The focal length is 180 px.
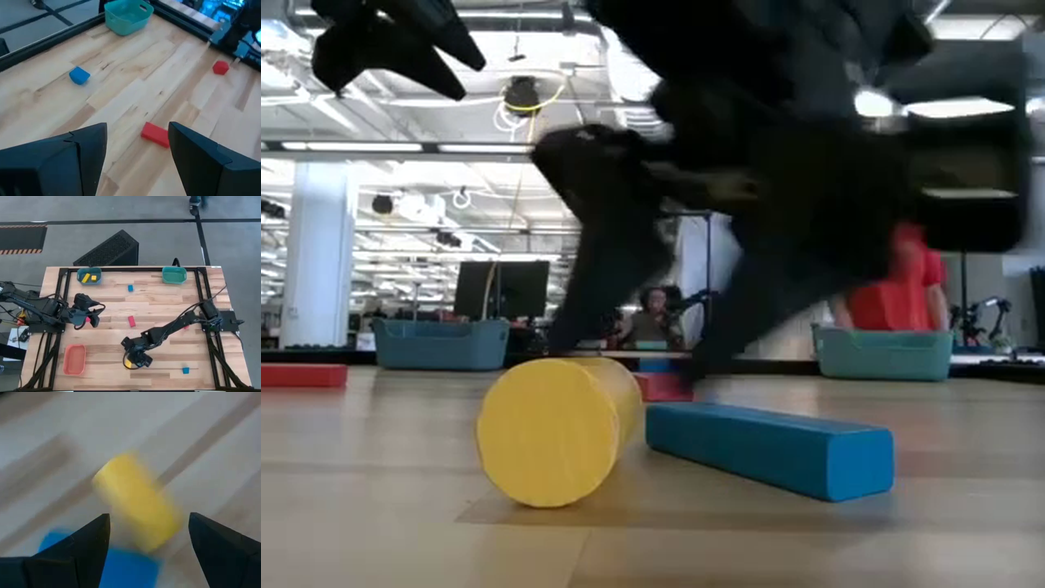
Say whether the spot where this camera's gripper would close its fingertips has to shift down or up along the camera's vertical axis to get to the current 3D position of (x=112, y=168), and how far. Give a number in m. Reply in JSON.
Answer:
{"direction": "down", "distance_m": 0.106}

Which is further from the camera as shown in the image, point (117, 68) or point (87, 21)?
point (87, 21)

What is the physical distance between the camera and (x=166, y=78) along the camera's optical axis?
0.485 meters

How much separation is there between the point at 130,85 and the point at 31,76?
23.6cm

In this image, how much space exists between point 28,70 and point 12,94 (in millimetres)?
74

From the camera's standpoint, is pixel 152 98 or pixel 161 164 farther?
pixel 152 98

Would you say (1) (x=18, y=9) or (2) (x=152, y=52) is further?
(1) (x=18, y=9)

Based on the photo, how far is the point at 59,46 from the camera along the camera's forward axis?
0.472 meters

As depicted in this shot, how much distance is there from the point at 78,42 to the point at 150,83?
0.793 ft

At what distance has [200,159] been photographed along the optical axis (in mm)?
71

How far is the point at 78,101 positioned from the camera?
1.259 ft

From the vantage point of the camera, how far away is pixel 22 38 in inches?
66.57

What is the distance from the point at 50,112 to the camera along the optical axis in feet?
1.157

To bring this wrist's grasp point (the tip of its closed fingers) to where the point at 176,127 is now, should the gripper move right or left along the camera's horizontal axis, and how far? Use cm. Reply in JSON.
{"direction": "right", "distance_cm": 2.0}

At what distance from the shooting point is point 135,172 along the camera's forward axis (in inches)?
12.53

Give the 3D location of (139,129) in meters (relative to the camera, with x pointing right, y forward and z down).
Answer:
(0.019, 0.373, 0.066)

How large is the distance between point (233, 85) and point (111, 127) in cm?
39.0

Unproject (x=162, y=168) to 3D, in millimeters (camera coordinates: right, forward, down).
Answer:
(60, 334, 132)

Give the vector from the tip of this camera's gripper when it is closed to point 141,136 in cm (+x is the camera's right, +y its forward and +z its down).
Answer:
(1.8, 25.3, 6.0)

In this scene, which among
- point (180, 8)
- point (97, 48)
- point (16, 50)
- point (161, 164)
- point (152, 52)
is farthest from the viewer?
point (180, 8)

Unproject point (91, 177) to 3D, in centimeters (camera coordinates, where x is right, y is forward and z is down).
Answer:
(-1.6, 7.3, 3.4)

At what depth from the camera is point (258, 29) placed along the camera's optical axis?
1.786ft

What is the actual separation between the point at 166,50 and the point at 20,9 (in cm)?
216.4

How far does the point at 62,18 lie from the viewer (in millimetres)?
2024

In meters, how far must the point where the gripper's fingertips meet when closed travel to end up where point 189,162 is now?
0.039

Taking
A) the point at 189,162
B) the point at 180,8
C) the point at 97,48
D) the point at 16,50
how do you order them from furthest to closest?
the point at 180,8
the point at 97,48
the point at 16,50
the point at 189,162

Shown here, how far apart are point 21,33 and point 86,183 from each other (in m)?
2.110
